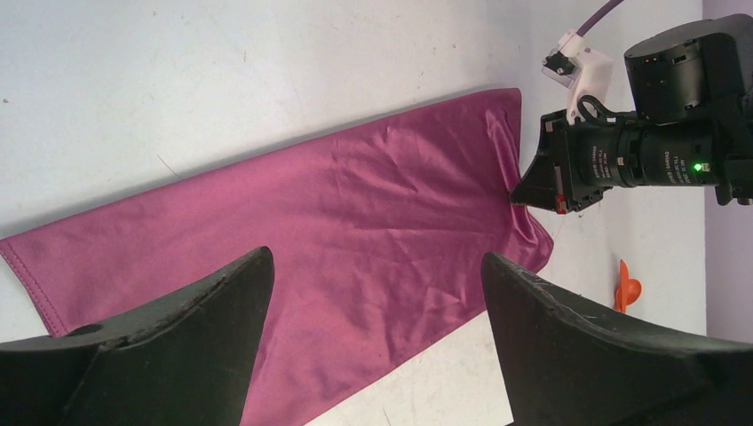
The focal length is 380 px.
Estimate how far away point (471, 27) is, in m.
0.435
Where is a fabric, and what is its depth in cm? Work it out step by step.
Location: (375, 206)
Opposite edges: (255, 158), (334, 404)
Span in pixels = sqrt((334 - 255)^2 + (404 - 158)^2) = 258 px
Real span: about 24.0 cm
Distance = focal length * real span / span in pixels = 380 * 24.0 / 258 = 35.3 cm
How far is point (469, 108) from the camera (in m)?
0.430
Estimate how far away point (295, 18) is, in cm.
34.0
